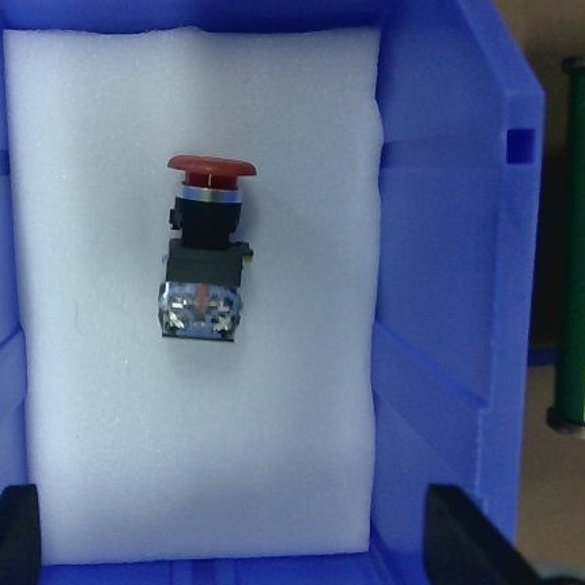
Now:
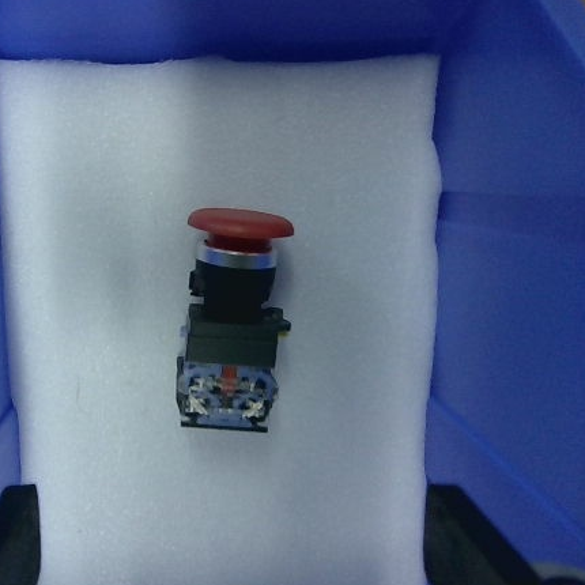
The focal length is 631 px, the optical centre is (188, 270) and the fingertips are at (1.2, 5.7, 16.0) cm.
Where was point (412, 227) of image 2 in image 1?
[358, 174]
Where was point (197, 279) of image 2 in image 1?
[176, 213]
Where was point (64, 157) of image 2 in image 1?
[64, 112]
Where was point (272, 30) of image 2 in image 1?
[239, 6]
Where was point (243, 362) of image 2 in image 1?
[214, 282]
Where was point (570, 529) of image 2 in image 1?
[461, 395]
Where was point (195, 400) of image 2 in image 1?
[174, 315]
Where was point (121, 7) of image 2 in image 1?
out of view
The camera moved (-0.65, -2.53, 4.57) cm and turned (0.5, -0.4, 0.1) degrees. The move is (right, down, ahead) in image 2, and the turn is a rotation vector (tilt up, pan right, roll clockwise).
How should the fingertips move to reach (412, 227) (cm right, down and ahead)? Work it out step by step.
Match in image 1: (358, 174)
Lens distortion: small
With the camera's turn undone = (358, 174) rotated by (-0.5, 0.4, -0.1) degrees = (362, 179)
Disparity in x = 362 - 412 = -50 px
Pixels from centre = 362 - 188 = 174 px
Depth = (focal length * move right - pixels from centre * move ahead) / disparity = (631 * (-0.65) - 174 * 4.57) / (-50) = (-410.15 - 795.18) / (-50) = -1205.33 / (-50) = 24.1 cm
Right of the camera = (x - centre x) * depth / focal length = (412 - 188) * 24.1 / 631 = 8.6 cm
Down from the camera = (y - centre y) * depth / focal length = (227 - 270) * 24.1 / 631 = -1.6 cm
Offset = (right, down, depth) - fingertips = (8.6, -1.6, 24.1) - (1.2, 5.7, 16.0) = (7.4, -7.3, 8.1) cm
Between the fingers? no
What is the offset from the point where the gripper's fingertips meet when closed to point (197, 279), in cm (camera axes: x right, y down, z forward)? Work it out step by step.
Match in image 1: (176, 213)
Lens distortion: small
With the camera's turn undone = (176, 213) rotated by (-0.5, 0.4, -0.1) degrees = (180, 219)
Disparity in y = 219 - 279 = -60 px
Pixels from centre = 219 - 270 = -51 px
Depth = (focal length * move down - pixels from centre * move ahead) / disparity = (631 * (-2.53) - (-51) * 4.57) / (-60) = (-1596.43 - (-233.07)) / (-60) = -1363.36 / (-60) = 22.7 cm
Right of the camera = (x - centre x) * depth / focal length = (197 - 188) * 22.7 / 631 = 0.3 cm
Down from the camera = (y - centre y) * depth / focal length = (279 - 270) * 22.7 / 631 = 0.3 cm
Offset = (right, down, depth) - fingertips = (0.3, 0.3, 22.7) - (1.2, 5.7, 16.0) = (-0.9, -5.4, 6.7) cm
Between the fingers? no
